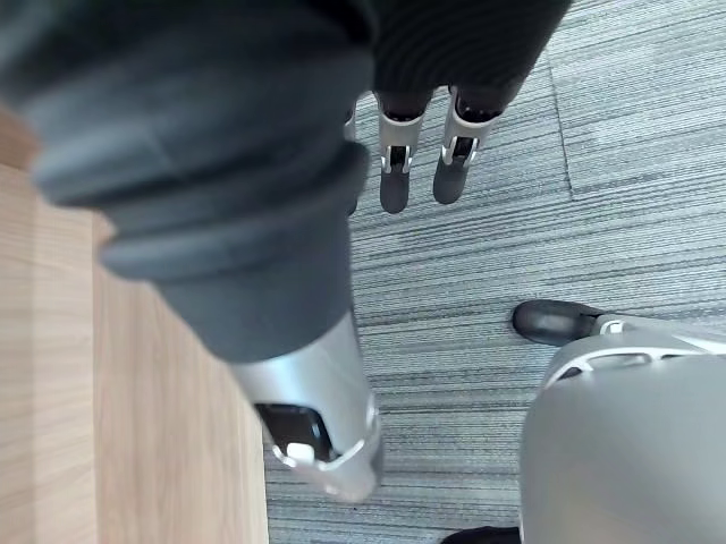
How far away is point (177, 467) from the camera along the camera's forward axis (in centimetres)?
64.9

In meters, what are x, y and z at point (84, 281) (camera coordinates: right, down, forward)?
(-0.574, -0.009, 0.735)

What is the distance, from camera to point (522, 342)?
1.799 ft

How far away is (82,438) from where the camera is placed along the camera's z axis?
2.265 ft

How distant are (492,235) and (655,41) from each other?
1.266 ft

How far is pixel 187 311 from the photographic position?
0.062 metres

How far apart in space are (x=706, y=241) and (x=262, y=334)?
0.676 metres

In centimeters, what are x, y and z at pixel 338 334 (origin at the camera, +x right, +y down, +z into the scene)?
(-0.3, 1.0, 7.0)

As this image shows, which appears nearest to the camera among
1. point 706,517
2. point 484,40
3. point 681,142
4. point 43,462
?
point 484,40

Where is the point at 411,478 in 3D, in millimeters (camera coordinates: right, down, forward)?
(99, 327, 581)

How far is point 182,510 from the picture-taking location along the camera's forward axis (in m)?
0.637

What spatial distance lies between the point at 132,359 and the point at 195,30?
0.816 metres

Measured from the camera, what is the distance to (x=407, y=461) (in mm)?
585

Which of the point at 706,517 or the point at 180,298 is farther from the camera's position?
the point at 706,517

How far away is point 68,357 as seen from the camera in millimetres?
687

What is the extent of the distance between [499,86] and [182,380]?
72.5 cm

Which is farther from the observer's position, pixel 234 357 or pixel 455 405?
pixel 455 405

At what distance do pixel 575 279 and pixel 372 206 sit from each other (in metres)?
0.357

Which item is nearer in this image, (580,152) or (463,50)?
(463,50)

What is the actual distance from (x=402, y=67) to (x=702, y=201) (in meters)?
0.659

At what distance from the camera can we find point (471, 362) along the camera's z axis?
56.8 cm

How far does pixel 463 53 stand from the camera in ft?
0.207

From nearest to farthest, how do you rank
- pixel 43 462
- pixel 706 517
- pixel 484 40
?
pixel 484 40 < pixel 706 517 < pixel 43 462
